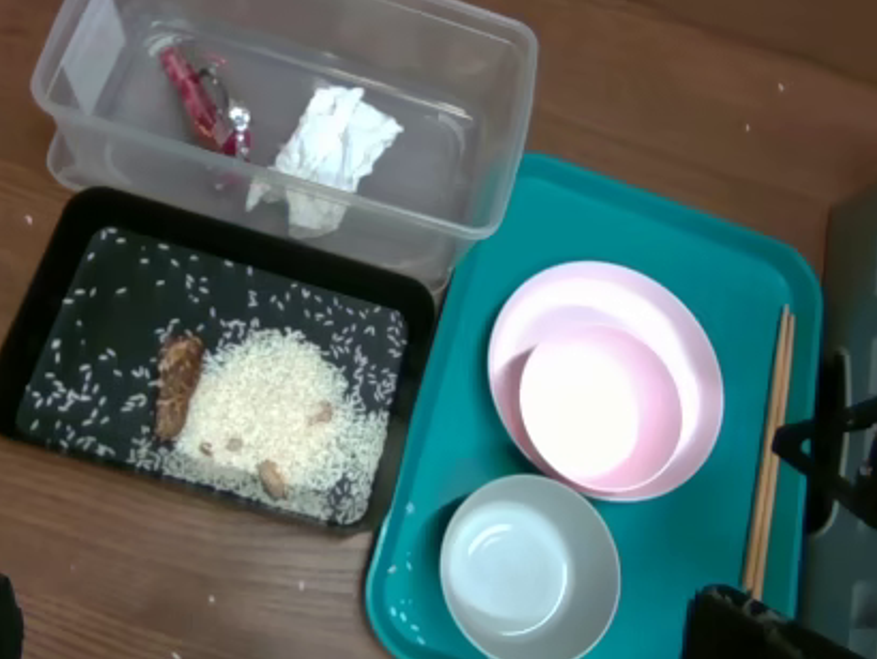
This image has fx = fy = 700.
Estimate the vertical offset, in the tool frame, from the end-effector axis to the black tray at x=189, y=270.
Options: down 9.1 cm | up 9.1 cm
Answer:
down 9.1 cm
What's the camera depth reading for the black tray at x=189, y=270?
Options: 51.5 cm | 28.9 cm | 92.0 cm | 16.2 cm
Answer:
51.5 cm
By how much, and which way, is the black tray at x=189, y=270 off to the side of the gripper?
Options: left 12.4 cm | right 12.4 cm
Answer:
left 12.4 cm
